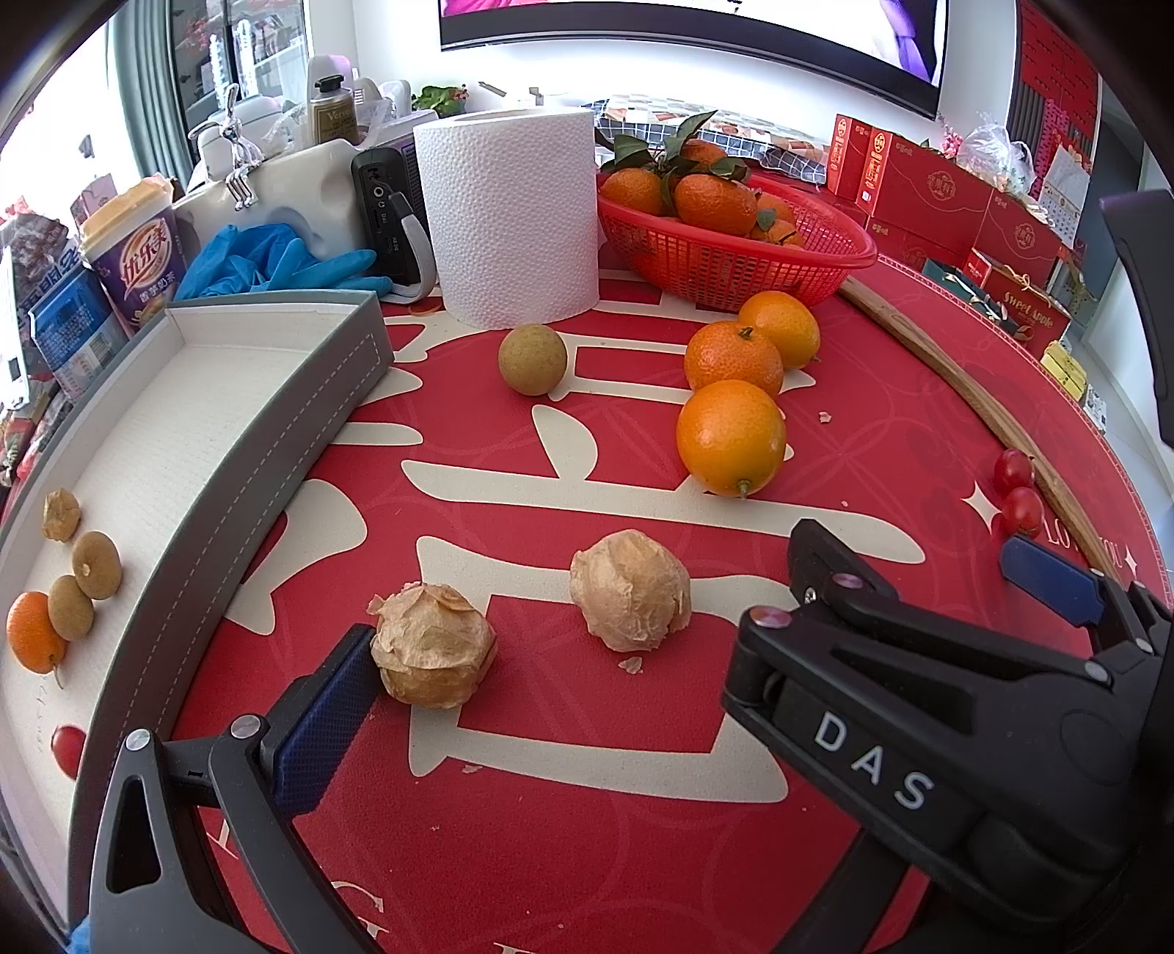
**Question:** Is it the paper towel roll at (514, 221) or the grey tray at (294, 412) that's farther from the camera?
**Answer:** the paper towel roll

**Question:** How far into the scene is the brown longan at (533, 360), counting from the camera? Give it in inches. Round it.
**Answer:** 6 in

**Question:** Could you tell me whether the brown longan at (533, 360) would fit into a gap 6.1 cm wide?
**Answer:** yes

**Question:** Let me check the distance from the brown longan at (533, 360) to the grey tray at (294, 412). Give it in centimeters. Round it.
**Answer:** 9 cm

